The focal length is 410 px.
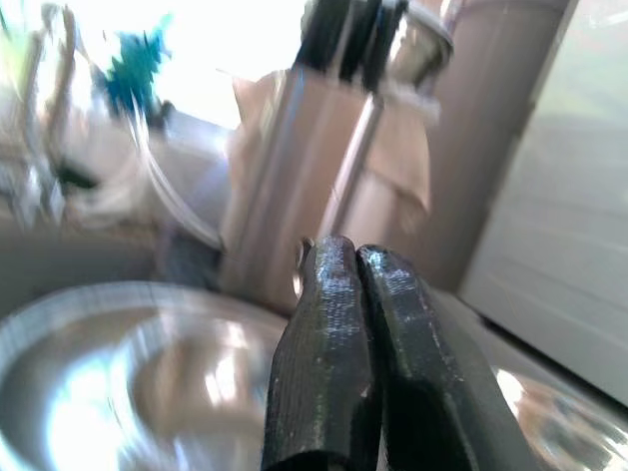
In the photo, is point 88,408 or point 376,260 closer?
point 376,260

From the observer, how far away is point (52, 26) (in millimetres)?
453

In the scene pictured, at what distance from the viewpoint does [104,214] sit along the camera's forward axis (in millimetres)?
394

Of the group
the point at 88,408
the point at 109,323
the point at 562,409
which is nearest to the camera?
the point at 88,408

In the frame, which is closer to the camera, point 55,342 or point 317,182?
point 55,342

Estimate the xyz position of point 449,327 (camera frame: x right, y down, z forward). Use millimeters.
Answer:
(22, 15, 65)

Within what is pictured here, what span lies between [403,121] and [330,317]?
47.8 centimetres

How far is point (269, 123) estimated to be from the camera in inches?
18.16

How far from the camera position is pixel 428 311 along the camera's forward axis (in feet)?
0.22

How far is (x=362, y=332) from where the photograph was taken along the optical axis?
0.206 feet

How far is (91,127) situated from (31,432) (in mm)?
482

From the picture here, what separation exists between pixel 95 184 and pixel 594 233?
2.005ft

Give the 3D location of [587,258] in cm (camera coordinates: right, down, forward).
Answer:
(29.2, 2.5, 42.7)

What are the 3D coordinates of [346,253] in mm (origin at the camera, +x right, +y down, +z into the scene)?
(7, 4, 85)

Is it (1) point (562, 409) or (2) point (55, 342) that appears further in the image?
(1) point (562, 409)

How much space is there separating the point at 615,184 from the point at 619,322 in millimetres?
140

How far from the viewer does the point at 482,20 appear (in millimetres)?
561

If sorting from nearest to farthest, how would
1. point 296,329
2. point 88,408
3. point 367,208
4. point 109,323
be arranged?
point 296,329
point 88,408
point 109,323
point 367,208

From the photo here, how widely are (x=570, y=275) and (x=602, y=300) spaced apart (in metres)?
0.04

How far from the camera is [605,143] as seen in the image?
423mm

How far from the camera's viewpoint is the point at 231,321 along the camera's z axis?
0.25 metres

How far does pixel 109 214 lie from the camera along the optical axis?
15.63 inches
